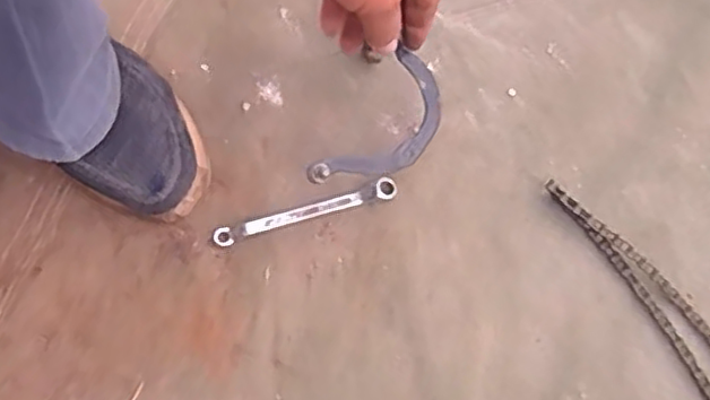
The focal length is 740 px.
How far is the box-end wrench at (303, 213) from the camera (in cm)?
56.4
